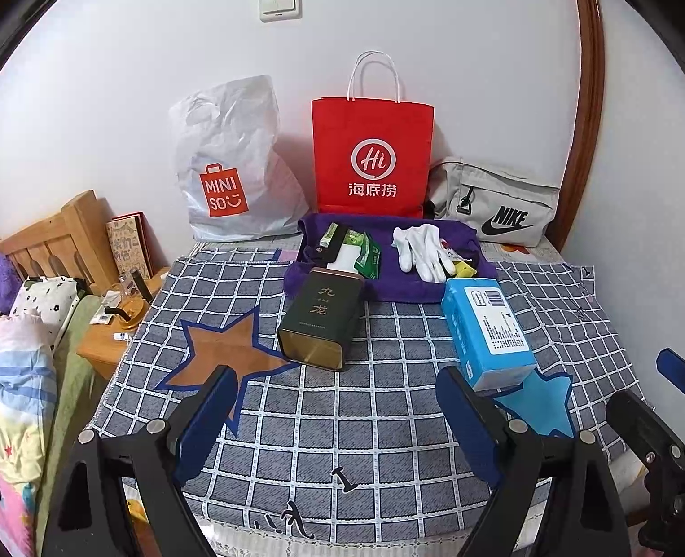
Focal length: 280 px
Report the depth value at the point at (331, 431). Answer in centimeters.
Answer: 26.6
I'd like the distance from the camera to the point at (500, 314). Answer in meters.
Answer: 0.328
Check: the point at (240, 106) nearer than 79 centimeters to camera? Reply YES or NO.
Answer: YES.
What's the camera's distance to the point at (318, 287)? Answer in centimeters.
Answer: 35.6
